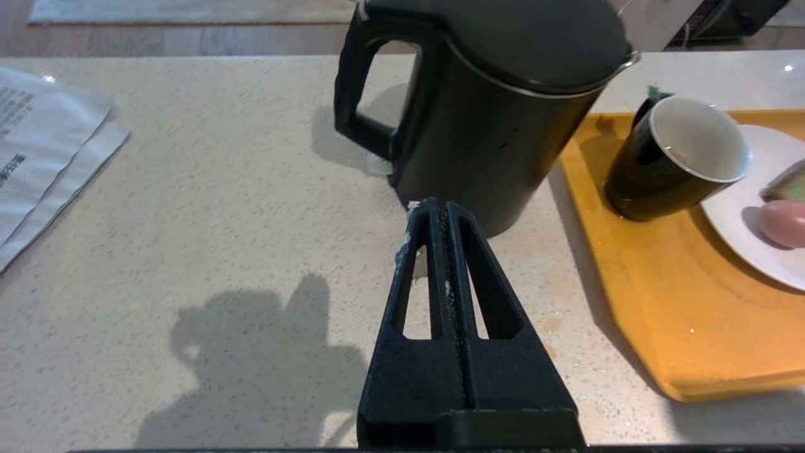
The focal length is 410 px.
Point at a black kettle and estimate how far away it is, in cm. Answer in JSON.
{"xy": [521, 58], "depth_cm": 22.8}
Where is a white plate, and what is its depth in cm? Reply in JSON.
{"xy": [731, 208], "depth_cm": 42.9}
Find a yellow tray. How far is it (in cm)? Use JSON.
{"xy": [708, 318], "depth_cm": 37.8}
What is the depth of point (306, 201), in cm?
37.7
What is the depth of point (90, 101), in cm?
38.2
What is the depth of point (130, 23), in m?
1.49
